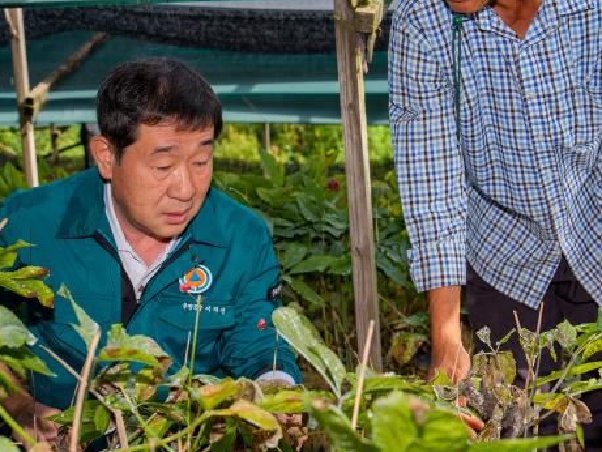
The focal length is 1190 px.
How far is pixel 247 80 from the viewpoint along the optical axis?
5860mm

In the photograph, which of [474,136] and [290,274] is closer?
[474,136]

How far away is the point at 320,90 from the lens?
588 centimetres

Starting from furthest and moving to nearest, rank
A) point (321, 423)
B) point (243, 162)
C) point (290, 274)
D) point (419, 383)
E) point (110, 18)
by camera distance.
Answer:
point (243, 162)
point (110, 18)
point (290, 274)
point (419, 383)
point (321, 423)

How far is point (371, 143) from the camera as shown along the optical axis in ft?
53.7

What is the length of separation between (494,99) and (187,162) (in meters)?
0.54

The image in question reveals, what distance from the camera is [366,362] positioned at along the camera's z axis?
849 mm

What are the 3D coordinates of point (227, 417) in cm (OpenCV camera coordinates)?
(-6, 16, 100)

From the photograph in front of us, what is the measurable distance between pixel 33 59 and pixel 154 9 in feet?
4.89

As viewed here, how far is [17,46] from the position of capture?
456cm

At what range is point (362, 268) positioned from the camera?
2.03 meters

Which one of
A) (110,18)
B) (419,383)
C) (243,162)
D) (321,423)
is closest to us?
(321,423)

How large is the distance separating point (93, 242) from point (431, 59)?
0.68 metres

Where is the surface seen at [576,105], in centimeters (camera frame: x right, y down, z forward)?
(48, -21, 208)

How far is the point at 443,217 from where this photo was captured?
194 cm

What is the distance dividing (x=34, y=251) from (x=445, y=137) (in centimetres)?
74

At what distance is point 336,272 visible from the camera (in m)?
3.18

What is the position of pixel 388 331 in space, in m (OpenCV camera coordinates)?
(0.24, 0.29, 3.27)

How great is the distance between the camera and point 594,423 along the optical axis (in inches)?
89.1

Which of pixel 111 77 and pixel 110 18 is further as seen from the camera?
pixel 110 18

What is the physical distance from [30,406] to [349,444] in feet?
3.11

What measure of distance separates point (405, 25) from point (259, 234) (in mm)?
471

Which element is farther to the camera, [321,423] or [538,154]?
[538,154]
